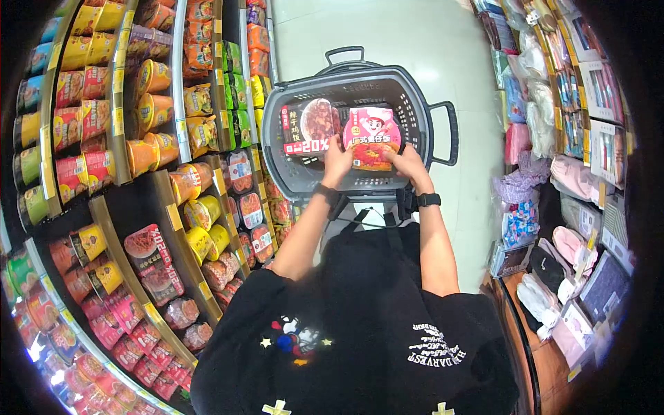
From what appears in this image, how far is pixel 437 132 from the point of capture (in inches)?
18.41

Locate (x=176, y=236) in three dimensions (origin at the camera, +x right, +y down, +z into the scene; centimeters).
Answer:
(-50.3, 12.1, 63.3)

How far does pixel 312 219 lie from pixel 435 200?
0.263 meters

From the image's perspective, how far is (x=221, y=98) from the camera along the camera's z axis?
81.1cm

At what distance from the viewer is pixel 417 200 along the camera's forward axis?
41.0cm

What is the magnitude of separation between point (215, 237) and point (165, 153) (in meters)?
0.412

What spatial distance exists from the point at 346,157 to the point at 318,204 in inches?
5.39

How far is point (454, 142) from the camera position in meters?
0.462

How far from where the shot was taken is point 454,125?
0.449m

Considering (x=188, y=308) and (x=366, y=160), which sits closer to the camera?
(x=366, y=160)

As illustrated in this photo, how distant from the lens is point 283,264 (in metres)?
0.380

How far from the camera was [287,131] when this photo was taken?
66.0 cm

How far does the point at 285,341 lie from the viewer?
8.74 inches

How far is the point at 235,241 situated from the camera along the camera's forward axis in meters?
0.935

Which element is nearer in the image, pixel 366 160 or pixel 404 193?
pixel 404 193

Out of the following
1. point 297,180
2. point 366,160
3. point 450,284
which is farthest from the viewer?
point 297,180

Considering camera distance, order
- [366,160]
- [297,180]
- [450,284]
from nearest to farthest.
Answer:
[450,284] → [366,160] → [297,180]

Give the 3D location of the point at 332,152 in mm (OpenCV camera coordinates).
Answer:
(35, -123, 508)

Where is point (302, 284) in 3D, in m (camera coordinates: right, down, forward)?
(-0.025, 0.131, 0.324)

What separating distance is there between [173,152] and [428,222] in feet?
2.568

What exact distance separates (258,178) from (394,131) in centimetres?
80.4

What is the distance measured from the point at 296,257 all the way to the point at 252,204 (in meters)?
0.788
